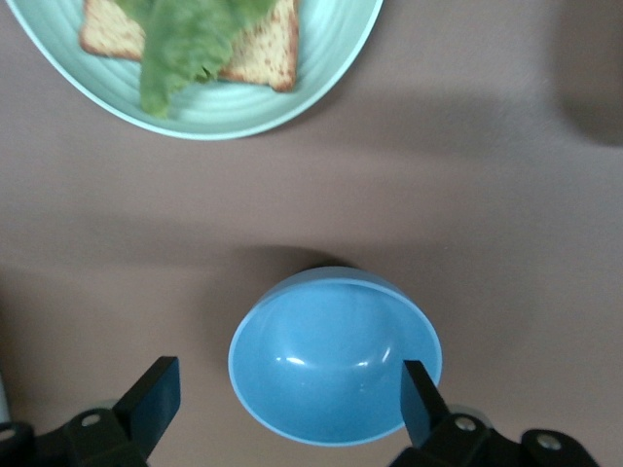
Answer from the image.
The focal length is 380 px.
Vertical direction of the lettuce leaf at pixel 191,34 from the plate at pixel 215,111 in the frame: up
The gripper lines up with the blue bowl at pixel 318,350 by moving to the right.
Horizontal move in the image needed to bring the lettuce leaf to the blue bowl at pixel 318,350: right.
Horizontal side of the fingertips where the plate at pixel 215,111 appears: left
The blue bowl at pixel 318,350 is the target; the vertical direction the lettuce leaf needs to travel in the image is down.
